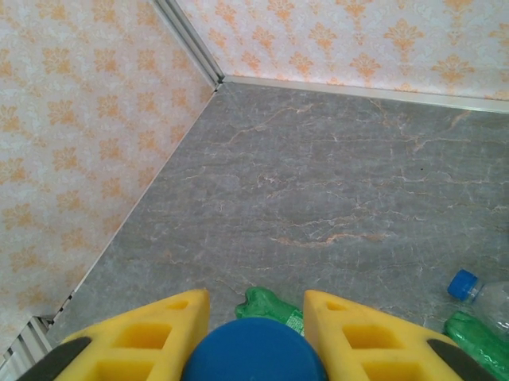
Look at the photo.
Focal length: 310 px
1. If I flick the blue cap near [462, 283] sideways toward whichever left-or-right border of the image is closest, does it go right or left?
right
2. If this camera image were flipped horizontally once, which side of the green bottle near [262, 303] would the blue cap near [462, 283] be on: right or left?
left
